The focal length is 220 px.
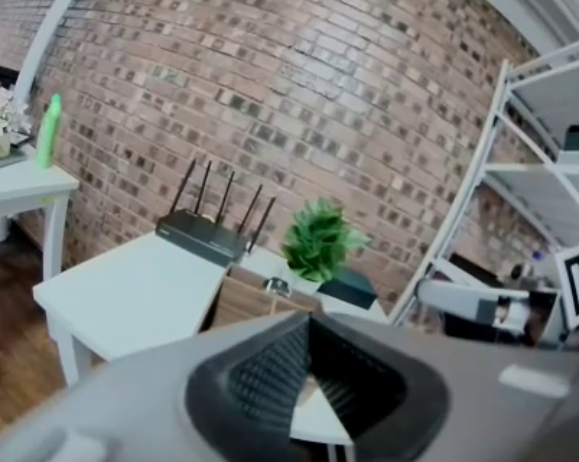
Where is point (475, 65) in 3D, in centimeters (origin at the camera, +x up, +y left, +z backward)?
(69.5, -81.3, -59.8)

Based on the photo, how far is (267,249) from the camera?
32.24 inches

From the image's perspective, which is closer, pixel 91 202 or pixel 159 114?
pixel 159 114

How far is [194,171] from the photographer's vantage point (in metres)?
0.748

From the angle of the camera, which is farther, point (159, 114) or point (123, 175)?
point (123, 175)

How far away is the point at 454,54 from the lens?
0.594 meters

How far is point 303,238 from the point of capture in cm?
48.8

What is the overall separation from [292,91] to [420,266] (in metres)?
0.819

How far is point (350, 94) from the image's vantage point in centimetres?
66.8

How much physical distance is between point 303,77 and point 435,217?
74.1 cm

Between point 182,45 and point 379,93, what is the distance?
2.558 ft

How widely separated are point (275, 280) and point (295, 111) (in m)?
0.584

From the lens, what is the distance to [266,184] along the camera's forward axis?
75.7 centimetres

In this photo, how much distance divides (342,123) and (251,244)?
20.56 inches

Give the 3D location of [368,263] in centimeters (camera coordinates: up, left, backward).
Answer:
(-13.2, -31.1, -82.9)

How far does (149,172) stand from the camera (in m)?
0.751

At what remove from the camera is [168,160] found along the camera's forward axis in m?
0.739

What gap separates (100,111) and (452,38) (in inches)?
61.33

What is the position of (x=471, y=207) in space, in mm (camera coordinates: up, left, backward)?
(83, -767, -753)

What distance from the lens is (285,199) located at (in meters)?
0.771
